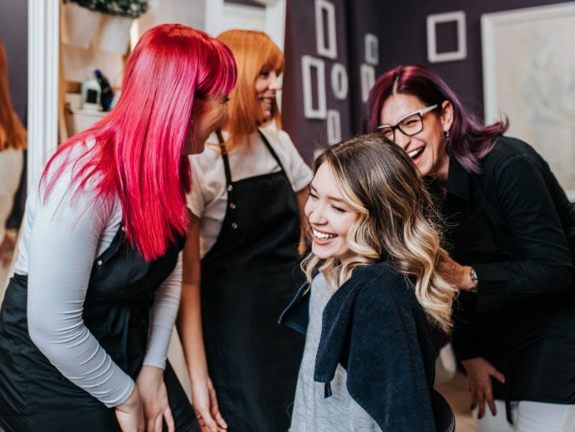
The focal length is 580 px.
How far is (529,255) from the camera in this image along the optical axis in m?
1.56

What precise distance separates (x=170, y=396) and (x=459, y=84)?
354cm

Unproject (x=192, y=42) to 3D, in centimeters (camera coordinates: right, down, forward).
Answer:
(-21, -38, 128)

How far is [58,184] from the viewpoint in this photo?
1.13m

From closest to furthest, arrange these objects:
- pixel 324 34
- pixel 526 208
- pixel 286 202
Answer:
pixel 526 208
pixel 286 202
pixel 324 34

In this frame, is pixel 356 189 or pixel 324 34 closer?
pixel 356 189

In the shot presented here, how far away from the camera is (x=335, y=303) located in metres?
1.23

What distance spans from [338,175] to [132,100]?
48 centimetres

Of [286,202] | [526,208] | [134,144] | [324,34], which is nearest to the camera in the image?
[134,144]

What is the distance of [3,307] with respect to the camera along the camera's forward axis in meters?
1.29

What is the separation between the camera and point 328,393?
1217 millimetres

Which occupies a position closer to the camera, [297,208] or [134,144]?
[134,144]

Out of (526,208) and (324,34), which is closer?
(526,208)

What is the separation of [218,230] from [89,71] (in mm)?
688

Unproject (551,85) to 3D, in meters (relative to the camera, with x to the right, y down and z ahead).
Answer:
(1.81, -0.89, 3.98)

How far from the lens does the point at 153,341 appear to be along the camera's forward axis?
144 cm

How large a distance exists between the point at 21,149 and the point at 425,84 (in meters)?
1.16

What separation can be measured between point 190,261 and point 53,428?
56 cm

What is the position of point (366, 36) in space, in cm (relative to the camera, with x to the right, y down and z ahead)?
(57, -129, 417)

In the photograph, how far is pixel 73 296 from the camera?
1145 millimetres

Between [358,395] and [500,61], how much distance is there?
356cm

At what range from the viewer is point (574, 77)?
3917 mm

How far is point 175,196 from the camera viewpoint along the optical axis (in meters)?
1.25
